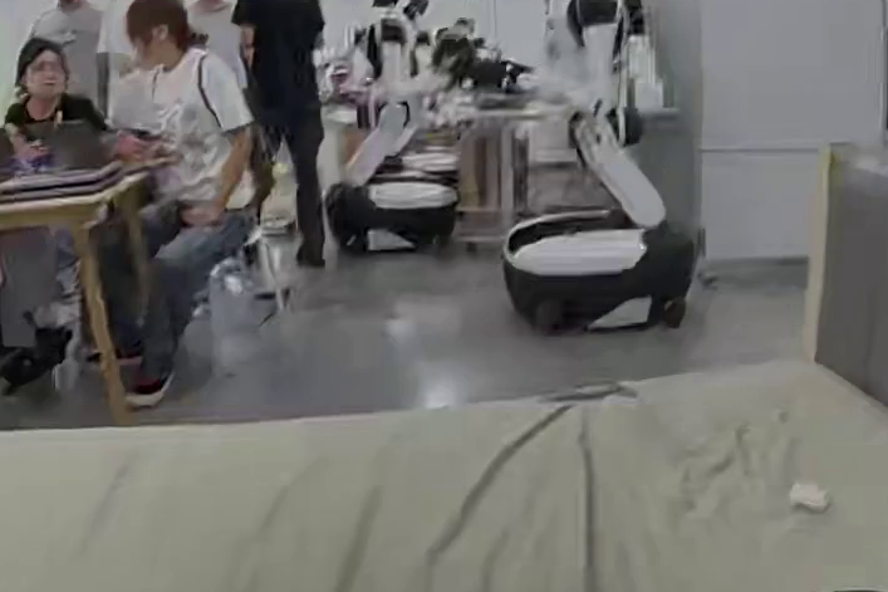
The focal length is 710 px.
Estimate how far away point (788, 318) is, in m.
2.44
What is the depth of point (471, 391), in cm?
216.7
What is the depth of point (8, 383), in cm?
233.3
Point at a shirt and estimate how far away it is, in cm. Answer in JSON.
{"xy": [192, 99], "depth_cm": 226.6}
